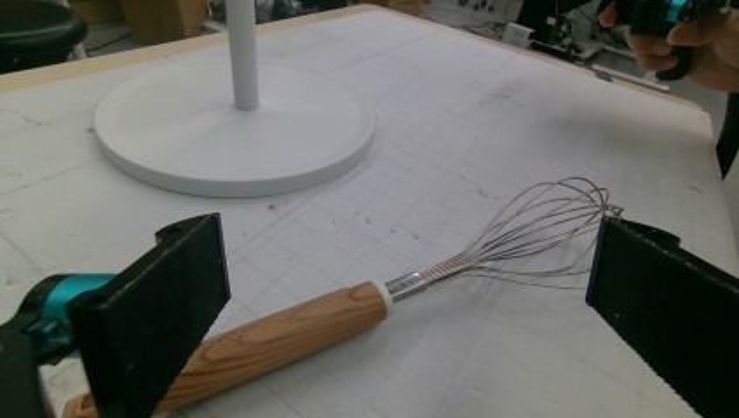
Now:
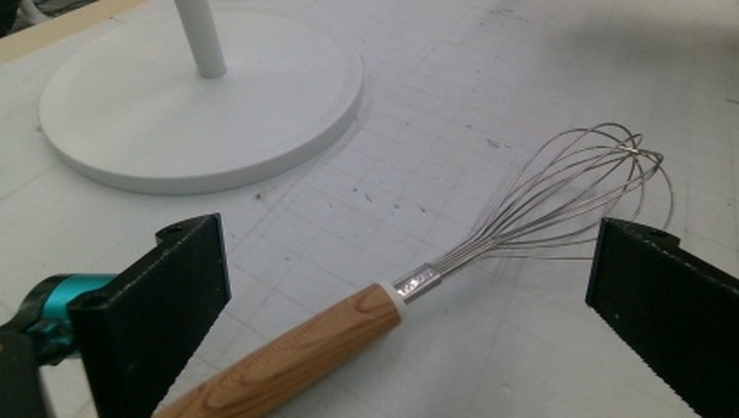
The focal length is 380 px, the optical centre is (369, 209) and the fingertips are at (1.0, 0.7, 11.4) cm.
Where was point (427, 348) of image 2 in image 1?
[408, 347]
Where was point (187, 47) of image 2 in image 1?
[229, 84]
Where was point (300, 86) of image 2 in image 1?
[320, 126]
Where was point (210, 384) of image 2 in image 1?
[209, 341]
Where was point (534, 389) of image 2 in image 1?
[502, 396]
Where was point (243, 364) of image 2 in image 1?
[241, 329]
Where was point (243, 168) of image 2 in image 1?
[262, 180]
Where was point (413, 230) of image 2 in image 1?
[405, 252]
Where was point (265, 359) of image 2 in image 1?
[263, 327]
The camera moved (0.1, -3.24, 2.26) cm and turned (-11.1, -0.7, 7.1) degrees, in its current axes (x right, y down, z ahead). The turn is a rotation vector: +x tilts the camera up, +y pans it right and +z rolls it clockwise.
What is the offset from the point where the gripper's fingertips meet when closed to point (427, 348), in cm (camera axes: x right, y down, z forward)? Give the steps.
Match in image 1: (408, 347)
Lens distortion: small
Corrected for the turn = (408, 347) rotated by (11.1, 0.7, -7.1) degrees = (422, 263)
Shift in y = 263 - 348 = -85 px
Pixels from centre = 263 - 209 = 54 px
Depth = (focal length * move down - pixels from centre * move ahead) / shift = (380 * (-3.24) - 54 * 2.26) / (-85) = (-1231.2 - 122.04) / (-85) = -1353.24 / (-85) = 15.9 cm
Right of the camera = (x - centre x) * depth / focal length = (427 - 369) * 15.9 / 380 = 2.4 cm
Down from the camera = (y - centre y) * depth / focal length = (348 - 209) * 15.9 / 380 = 5.8 cm
Offset = (right, down, depth) - fingertips = (2.4, 5.8, 15.9) - (1.0, 0.7, 11.4) = (1.4, 5.1, 4.5) cm
Between the fingers? no
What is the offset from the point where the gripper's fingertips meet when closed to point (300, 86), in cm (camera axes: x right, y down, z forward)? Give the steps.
Match in image 1: (320, 126)
Lens distortion: small
Corrected for the turn = (320, 126) rotated by (11.1, 0.7, -7.1) degrees = (307, 52)
Shift in y = 52 - 86 = -34 px
Pixels from centre = 52 - 209 = -157 px
Depth = (focal length * move down - pixels from centre * move ahead) / shift = (380 * (-3.24) - (-157) * 2.26) / (-34) = (-1231.2 - (-354.82)) / (-34) = -876.38 / (-34) = 25.8 cm
Right of the camera = (x - centre x) * depth / focal length = (300 - 369) * 25.8 / 380 = -4.7 cm
Down from the camera = (y - centre y) * depth / focal length = (86 - 209) * 25.8 / 380 = -8.4 cm
Offset = (right, down, depth) - fingertips = (-4.7, -8.4, 25.8) - (1.0, 0.7, 11.4) = (-5.7, -9.1, 14.4) cm
Between the fingers? no
